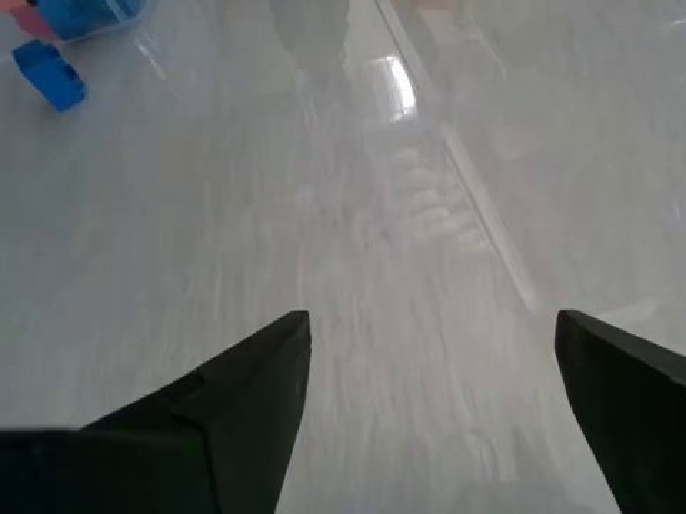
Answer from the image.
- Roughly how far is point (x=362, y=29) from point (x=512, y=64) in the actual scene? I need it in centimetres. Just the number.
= 10.6
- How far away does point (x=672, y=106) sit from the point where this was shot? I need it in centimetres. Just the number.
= 22.1
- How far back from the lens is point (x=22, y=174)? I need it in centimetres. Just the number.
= 31.4
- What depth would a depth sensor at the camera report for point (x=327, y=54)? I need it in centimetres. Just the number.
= 30.4
